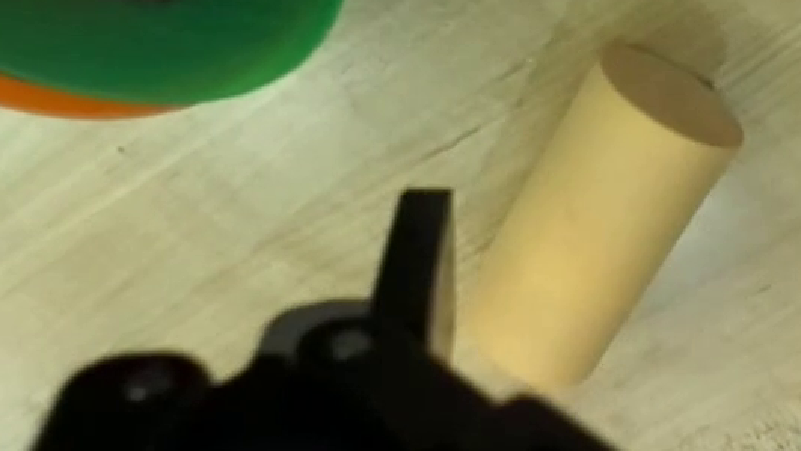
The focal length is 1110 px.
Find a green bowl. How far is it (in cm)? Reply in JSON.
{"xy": [201, 47], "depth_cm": 21.6}
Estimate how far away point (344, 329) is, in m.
0.113
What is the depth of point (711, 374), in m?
0.317
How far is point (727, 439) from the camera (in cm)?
32.8
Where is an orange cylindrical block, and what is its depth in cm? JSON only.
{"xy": [644, 142], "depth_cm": 23.5}
